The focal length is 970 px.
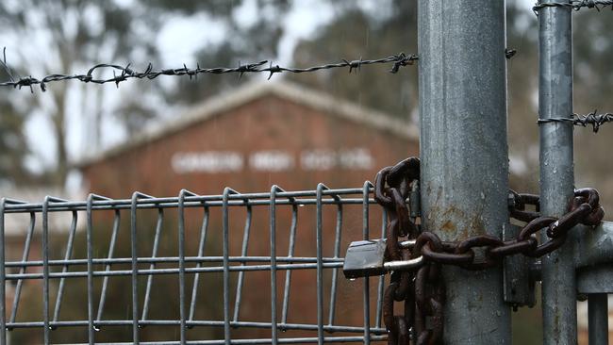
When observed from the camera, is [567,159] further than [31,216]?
No

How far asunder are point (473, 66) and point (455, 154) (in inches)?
7.5

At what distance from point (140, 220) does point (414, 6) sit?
9.44 meters

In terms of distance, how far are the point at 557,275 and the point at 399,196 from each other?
37 centimetres

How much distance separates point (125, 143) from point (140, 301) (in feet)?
35.9

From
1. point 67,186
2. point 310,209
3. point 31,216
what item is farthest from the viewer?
point 67,186

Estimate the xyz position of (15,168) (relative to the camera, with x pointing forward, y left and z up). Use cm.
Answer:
(2617, 785, 11)

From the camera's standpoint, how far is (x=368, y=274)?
211 centimetres

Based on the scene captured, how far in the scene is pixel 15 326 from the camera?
8.84 ft

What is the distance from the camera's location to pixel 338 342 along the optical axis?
7.89 feet

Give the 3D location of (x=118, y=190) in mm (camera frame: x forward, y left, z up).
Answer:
(19031, 3692, -361)

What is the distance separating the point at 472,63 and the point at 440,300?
0.50 m

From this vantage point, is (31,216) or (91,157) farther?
(91,157)

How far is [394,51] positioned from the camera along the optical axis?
19.0 m

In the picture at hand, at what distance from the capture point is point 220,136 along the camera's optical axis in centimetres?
2277

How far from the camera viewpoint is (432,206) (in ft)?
6.86

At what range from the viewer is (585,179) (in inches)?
864

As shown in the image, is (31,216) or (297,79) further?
(297,79)

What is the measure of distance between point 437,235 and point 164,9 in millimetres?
22267

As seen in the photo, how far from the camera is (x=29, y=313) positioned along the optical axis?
13320 millimetres

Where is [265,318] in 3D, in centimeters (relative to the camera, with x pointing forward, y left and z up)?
(1480, 63, -222)

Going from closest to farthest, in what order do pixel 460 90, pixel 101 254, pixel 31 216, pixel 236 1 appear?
pixel 460 90
pixel 31 216
pixel 101 254
pixel 236 1

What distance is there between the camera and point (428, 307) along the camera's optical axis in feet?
6.64
